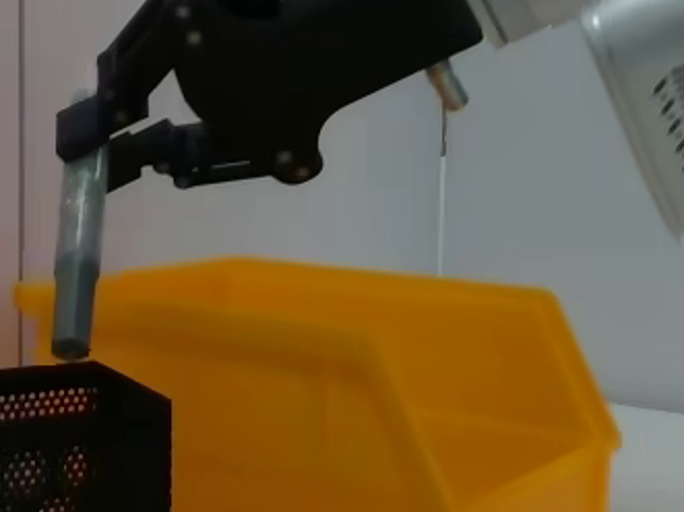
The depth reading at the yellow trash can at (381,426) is 426 mm.
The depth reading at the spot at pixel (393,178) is 861 mm.
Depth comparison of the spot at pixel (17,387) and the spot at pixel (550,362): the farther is the spot at pixel (550,362).
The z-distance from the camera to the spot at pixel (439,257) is 918 mm.
